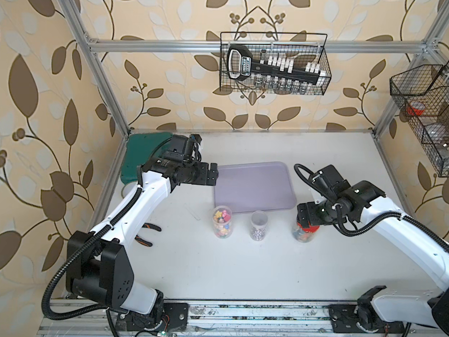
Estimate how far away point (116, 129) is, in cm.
120.7
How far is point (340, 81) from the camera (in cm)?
105.7
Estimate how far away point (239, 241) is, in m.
0.906
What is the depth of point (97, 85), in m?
1.044
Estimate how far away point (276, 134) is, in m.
1.223
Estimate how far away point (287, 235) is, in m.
0.912
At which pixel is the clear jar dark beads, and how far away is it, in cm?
(258, 221), 86.5 cm
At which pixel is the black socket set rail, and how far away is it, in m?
(271, 73), 0.868 m
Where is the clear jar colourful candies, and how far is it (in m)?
(222, 215), 0.867 m
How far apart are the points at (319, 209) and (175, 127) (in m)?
0.796
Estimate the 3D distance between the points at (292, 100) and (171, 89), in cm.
51.0
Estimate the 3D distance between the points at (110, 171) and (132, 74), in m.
0.426
